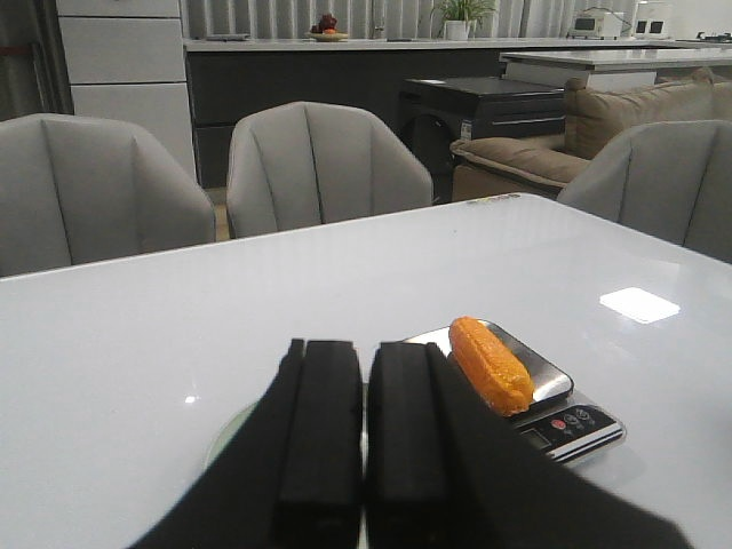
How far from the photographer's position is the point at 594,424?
1.613ft

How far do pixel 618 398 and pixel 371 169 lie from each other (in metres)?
0.853

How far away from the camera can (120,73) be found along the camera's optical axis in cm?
285.8

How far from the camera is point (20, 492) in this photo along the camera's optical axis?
0.440 metres

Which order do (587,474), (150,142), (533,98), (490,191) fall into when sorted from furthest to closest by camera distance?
(533,98) → (490,191) → (150,142) → (587,474)

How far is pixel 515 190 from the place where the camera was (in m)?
1.813

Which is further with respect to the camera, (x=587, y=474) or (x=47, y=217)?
(x=47, y=217)

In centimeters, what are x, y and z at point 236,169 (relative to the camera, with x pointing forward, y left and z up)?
(115.2, 26.8, 16.3)

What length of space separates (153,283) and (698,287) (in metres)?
0.759

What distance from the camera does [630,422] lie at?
52.8cm

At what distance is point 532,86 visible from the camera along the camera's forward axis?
230.5cm

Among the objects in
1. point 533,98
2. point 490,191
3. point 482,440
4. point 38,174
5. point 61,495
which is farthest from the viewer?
point 533,98

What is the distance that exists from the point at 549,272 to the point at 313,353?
2.537 feet

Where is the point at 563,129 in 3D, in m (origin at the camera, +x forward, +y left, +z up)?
(2.251, -0.784, 0.477)

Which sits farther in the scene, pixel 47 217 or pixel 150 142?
pixel 150 142

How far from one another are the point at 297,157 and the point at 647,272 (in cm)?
75.6

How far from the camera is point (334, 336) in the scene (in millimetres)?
658

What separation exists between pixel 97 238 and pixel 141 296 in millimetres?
409

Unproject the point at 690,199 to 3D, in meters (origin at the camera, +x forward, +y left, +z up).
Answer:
(1.180, -0.674, 0.103)

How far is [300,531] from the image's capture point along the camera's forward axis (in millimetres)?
74

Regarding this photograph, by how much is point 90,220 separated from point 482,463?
1.135 metres

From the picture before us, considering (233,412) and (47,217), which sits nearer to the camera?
(233,412)

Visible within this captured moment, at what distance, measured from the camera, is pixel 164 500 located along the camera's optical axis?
43.4 cm
